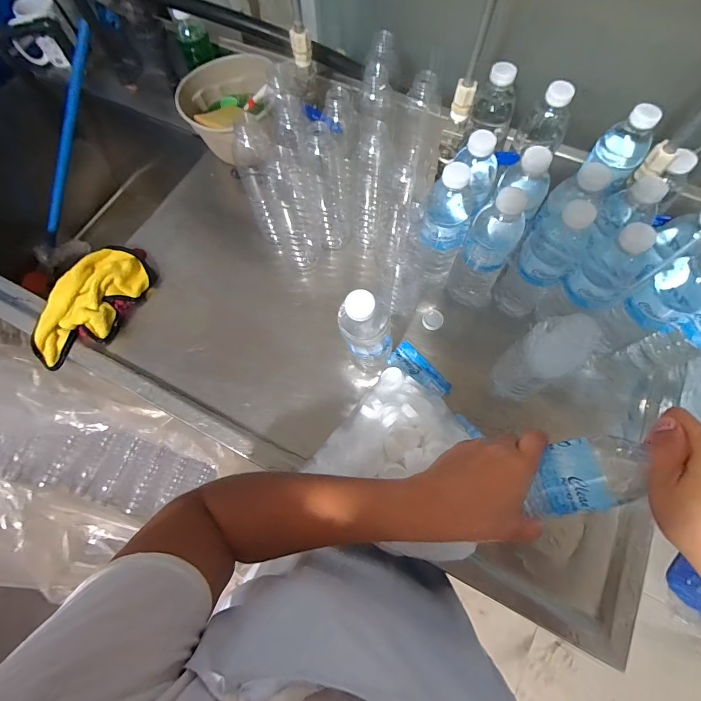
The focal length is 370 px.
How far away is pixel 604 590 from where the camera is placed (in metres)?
0.444

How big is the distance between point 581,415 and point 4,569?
966 mm

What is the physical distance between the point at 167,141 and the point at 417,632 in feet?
3.785

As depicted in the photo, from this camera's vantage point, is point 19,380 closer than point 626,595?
No

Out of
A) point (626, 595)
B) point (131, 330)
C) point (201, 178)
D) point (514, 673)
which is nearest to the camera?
point (626, 595)

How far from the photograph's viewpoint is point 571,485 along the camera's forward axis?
305 mm

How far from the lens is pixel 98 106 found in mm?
882

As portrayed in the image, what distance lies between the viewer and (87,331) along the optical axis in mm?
577

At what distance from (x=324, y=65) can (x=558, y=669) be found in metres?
1.620

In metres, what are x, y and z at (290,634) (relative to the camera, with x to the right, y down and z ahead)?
(-0.038, 0.178, 0.232)

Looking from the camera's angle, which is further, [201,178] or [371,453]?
[201,178]

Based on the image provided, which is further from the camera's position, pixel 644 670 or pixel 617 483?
pixel 644 670

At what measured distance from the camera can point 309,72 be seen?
21.97 inches

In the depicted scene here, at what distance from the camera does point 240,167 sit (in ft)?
1.673

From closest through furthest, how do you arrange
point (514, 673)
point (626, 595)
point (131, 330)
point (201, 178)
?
point (626, 595), point (131, 330), point (201, 178), point (514, 673)

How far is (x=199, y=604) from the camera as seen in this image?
26.0 centimetres

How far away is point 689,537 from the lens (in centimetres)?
25.7

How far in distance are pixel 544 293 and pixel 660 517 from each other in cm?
31.7

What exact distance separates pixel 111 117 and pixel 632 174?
1132mm

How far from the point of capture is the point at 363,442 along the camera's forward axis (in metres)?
0.450

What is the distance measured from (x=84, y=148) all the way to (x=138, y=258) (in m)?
0.531

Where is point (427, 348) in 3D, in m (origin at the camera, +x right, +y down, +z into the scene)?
(0.132, -0.003, 0.637)

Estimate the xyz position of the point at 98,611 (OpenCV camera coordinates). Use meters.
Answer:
(-0.146, 0.151, 0.215)
